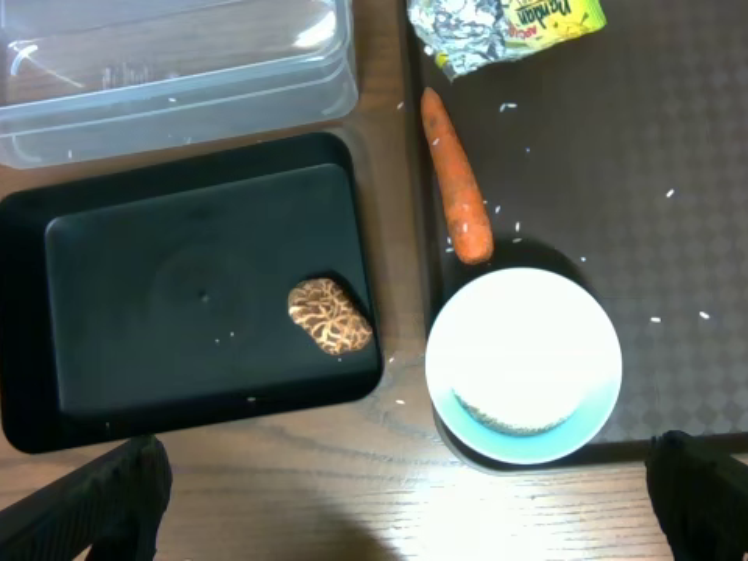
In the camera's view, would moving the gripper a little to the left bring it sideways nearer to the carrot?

no

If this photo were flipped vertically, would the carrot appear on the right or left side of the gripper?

right

